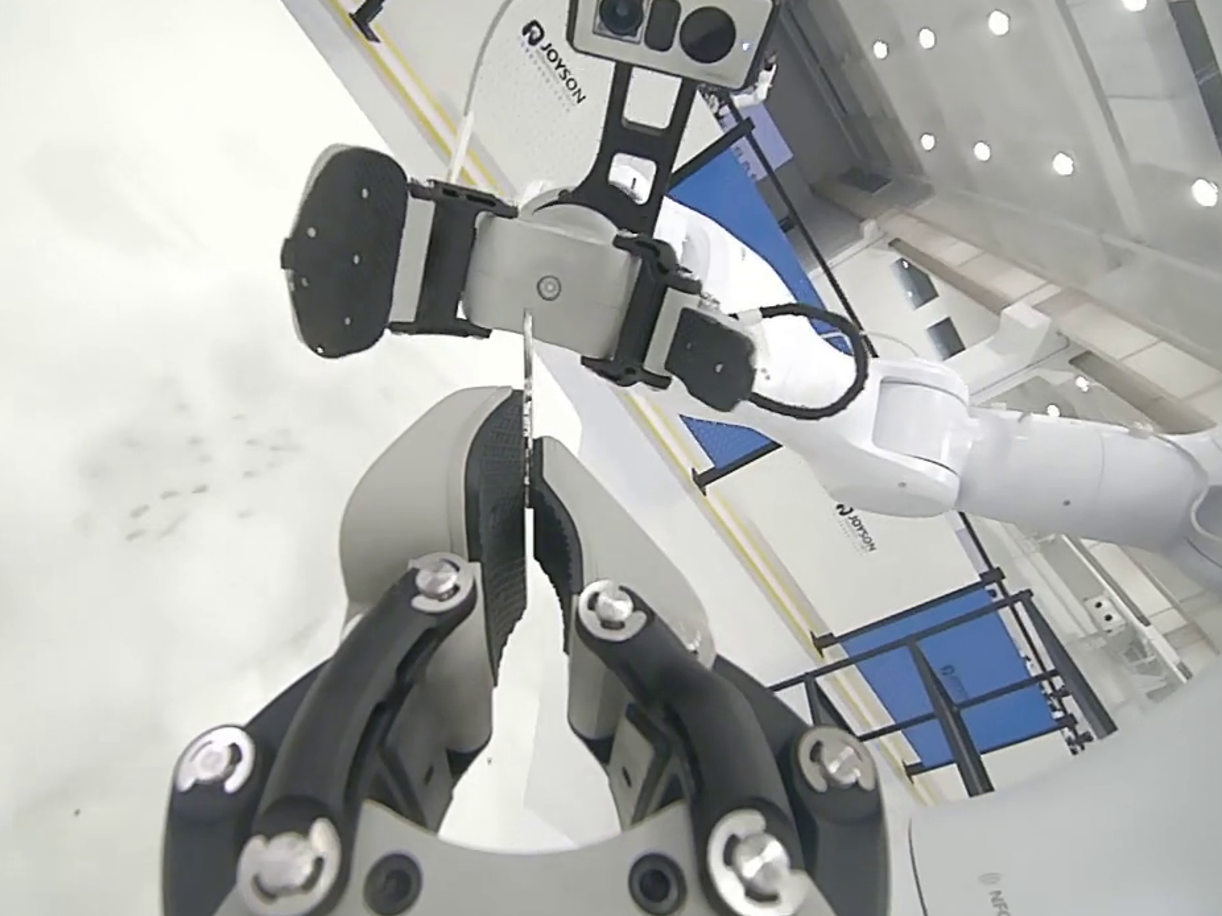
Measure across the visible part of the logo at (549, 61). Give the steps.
Real size ≈ 39.6 cm
Edges: (525, 24), (578, 104)
Apparent size = √((578 − 525)² + (104 − 24)²) = 96 px
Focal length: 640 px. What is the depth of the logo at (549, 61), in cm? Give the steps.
Depth = focal length × real size ÷ apparent size = 640 × 39.6 ÷ 96 = 264.0 cm
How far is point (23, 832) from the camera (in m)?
0.17
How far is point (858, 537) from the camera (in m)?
3.97
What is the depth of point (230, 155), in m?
0.41
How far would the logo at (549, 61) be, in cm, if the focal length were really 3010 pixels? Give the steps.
Depth = focal length × real size ÷ apparent size = 3010 × 39.6 ÷ 96 = 1241.6 cm
